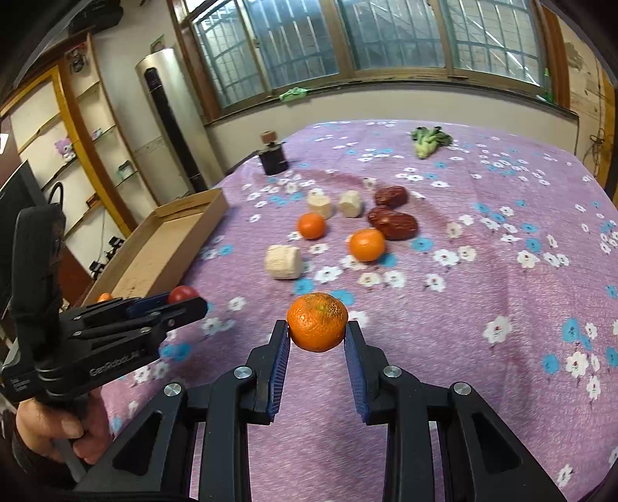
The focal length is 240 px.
### How far does the camera sit from the orange located at (316,317)?
(1) 112 millimetres
(2) 251 millimetres
(3) 167 millimetres
(1)

### Measure the width of the tangerine located at (312,225) from the image.
(1) 23 millimetres
(2) 33 millimetres
(2)

### Tell me the distance from the camera to the red tomato located at (181,293).
(1) 171 millimetres
(2) 83 millimetres
(1)

### 60 millimetres: is the orange located at (316,317) wider than that?
(1) Yes
(2) No
(2)

